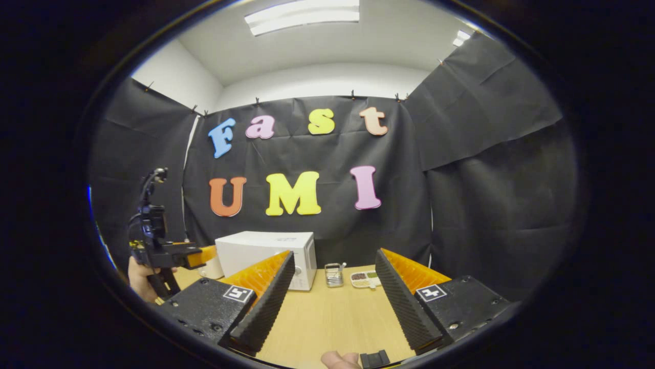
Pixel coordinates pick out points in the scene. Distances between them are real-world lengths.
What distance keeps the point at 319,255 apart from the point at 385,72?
2.387 metres

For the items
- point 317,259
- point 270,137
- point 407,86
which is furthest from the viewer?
point 407,86

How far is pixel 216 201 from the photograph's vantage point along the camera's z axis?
37.72 inches

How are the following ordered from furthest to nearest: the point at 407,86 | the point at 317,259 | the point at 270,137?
the point at 407,86 → the point at 270,137 → the point at 317,259

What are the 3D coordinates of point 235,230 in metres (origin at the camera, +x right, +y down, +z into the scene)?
(-0.617, 0.321, 0.937)

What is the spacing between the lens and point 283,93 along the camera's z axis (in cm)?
151.2

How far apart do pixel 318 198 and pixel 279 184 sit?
270mm

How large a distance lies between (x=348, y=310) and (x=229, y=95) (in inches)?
104.05

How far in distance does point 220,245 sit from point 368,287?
66.8 centimetres

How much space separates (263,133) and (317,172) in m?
0.524

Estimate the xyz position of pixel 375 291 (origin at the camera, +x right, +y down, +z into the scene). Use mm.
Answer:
(191, 470, 516)

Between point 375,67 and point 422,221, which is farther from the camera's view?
point 375,67

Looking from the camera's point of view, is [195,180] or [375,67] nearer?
[195,180]

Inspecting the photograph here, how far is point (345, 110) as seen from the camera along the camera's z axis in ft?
3.633

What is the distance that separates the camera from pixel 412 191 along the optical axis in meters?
0.997

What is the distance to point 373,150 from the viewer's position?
3.446 feet

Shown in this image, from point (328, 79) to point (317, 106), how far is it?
0.843 m

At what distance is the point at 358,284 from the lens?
1.934 ft

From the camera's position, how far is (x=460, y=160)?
2.151 feet

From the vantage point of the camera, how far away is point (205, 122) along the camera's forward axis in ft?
3.417

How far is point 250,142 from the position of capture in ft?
3.474

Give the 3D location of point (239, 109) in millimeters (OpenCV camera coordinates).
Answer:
(-745, -744, 1087)

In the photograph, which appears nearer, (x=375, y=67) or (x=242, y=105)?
(x=242, y=105)
